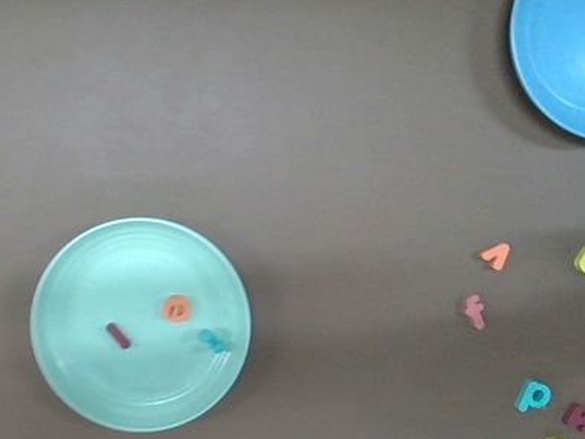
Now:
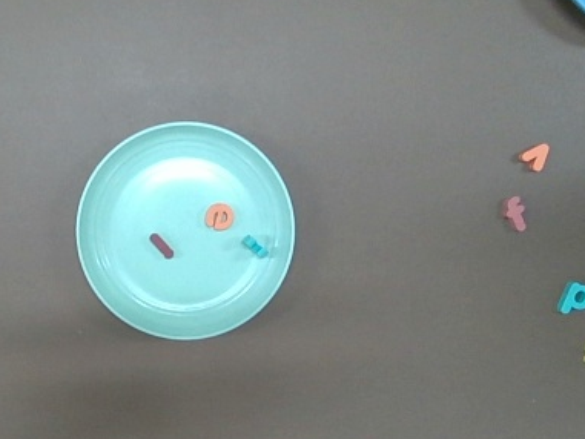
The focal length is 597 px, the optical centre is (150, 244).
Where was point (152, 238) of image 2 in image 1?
[109, 328]
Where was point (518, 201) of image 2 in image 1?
[477, 300]
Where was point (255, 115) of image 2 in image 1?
[215, 208]
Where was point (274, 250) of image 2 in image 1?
[230, 345]
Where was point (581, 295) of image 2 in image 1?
[538, 393]
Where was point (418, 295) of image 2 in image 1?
[375, 390]
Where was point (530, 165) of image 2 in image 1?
[490, 263]
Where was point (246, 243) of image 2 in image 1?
[203, 336]
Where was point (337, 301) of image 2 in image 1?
[293, 394]
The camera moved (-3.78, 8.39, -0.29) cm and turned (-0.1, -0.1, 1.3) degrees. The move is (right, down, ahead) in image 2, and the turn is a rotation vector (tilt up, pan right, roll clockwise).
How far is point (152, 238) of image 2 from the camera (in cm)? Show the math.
Match in image 1: (109, 328)
Lens distortion: small
With the camera's turn undone = (109, 328) rotated by (0.1, 0.1, -1.3) degrees = (112, 328)
Shift in y = 328 − 238 = 90 px
Pixels from centre = 328 − 244 = 84 px
Depth = (focal length × move down − pixels from centre × move ahead) / shift = (597 × 8.39 − 84 × (-0.29)) / 90 = (5008.83 − (-24.36)) / 90 = 5033.19 / 90 = 55.9 cm
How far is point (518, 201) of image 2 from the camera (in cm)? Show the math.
Match in image 1: (477, 300)
Lens distortion: small
With the camera's turn undone = (477, 300) rotated by (0.1, 0.1, -1.3) degrees = (479, 292)
Shift in y = 292 − 201 = 91 px
Pixels from centre = 292 − 244 = 48 px
Depth = (focal length × move down − pixels from centre × move ahead) / shift = (597 × 8.39 − 48 × (-0.29)) / 91 = (5008.83 − (-13.92)) / 91 = 5022.75 / 91 = 55.2 cm
